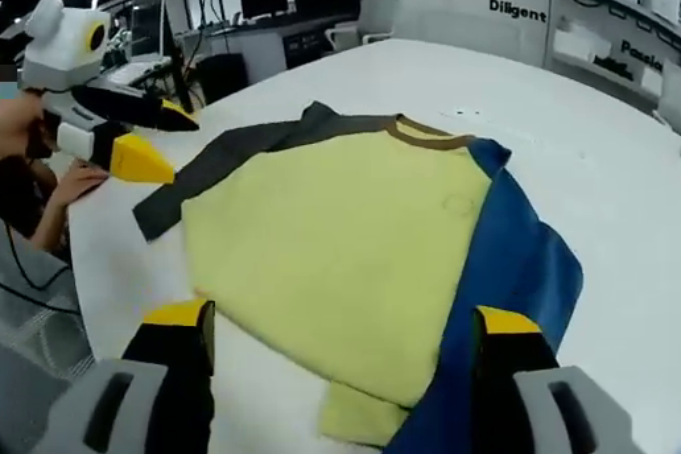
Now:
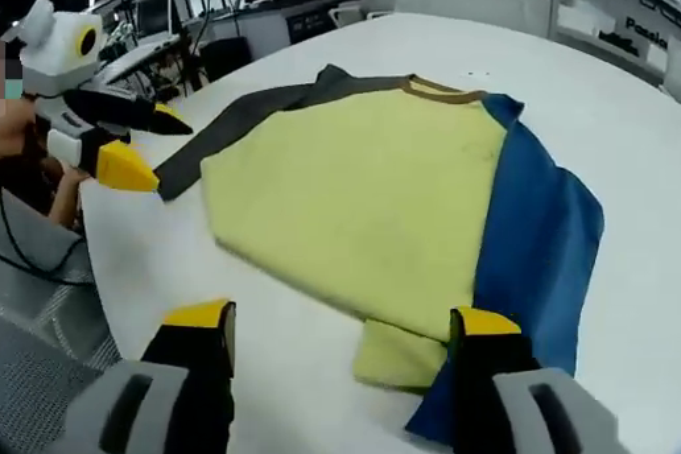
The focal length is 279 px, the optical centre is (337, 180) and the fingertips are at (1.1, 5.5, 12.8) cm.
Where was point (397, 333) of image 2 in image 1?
[358, 395]
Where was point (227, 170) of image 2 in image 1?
[208, 214]
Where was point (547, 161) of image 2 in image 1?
[529, 217]
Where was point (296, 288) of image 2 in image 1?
[266, 342]
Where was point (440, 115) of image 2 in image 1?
[424, 161]
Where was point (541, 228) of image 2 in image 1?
[515, 293]
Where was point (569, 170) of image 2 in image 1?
[551, 227]
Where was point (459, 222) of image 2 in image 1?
[432, 285]
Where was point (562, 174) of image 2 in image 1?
[544, 231]
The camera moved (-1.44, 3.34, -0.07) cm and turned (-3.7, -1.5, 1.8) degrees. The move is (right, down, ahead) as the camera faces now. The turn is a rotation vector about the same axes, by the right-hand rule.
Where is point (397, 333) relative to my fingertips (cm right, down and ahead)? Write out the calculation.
In image 1: (358, 395)
Lens distortion: too large to triangulate
Depth by eye ≈ 14.5 cm
Right of the camera ≈ 3.5 cm
Down from the camera ≈ 9.0 cm
Offset = (right, down, depth) − fingertips = (3.5, 9.0, 14.5) − (1.1, 5.5, 12.8) = (2.4, 3.5, 1.7) cm
Is that point where the fingertips would close? no
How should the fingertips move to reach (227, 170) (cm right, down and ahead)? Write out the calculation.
In image 1: (208, 214)
Lens distortion: too large to triangulate
Depth by eye ≈ 28.7 cm
Right of the camera ≈ -12.0 cm
Down from the camera ≈ -1.1 cm
Offset = (right, down, depth) − fingertips = (-12.0, -1.1, 28.7) − (1.1, 5.5, 12.8) = (-13.1, -6.6, 15.9) cm
Is that point where the fingertips would close? no
